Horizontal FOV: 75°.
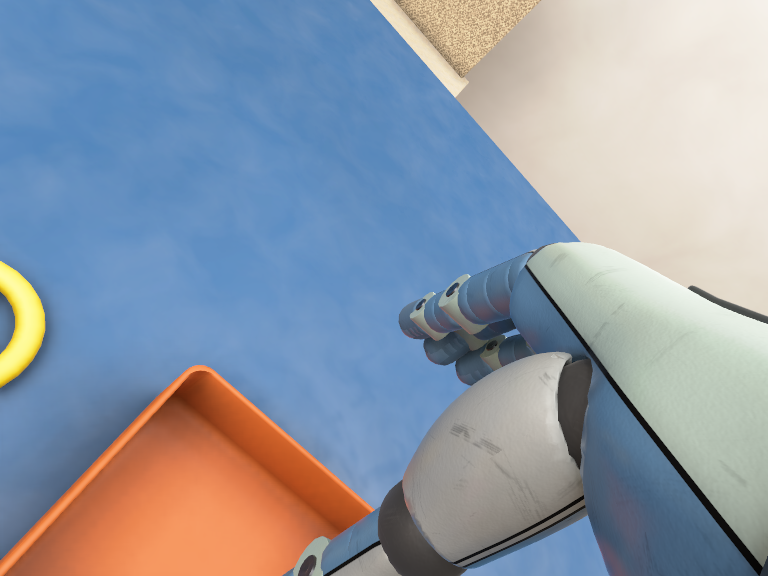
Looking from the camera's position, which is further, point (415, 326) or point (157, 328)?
point (157, 328)

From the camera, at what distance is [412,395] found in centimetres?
38.4

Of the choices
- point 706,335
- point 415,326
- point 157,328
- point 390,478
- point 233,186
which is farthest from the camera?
point 233,186

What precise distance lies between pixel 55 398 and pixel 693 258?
1859 millimetres

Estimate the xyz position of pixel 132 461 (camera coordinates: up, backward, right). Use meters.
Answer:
(-0.085, -0.248, -0.124)

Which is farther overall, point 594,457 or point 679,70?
point 679,70

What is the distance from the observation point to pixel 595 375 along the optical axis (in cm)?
7.0

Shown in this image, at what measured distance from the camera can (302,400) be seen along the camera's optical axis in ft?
1.063

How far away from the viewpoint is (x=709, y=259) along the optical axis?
1.650 meters

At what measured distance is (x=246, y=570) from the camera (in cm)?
25.9

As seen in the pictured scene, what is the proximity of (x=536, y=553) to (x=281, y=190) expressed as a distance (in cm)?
34.6

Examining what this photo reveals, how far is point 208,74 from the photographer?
395mm

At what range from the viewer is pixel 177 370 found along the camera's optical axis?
0.929 ft

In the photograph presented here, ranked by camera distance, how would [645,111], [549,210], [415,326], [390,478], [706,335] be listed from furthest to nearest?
[645,111]
[549,210]
[390,478]
[415,326]
[706,335]

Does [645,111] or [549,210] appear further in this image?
[645,111]

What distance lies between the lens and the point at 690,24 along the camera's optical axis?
1.307 metres

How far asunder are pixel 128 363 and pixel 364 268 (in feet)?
0.637

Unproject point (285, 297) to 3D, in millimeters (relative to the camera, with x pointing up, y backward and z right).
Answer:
(-7, -350, -68)

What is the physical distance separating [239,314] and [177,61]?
207 mm

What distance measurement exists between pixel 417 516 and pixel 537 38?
163.7 centimetres

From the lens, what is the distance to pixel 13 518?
0.704 ft

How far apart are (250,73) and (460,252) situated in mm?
252

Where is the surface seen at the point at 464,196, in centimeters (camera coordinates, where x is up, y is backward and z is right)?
(10.1, -55.6, 8.9)
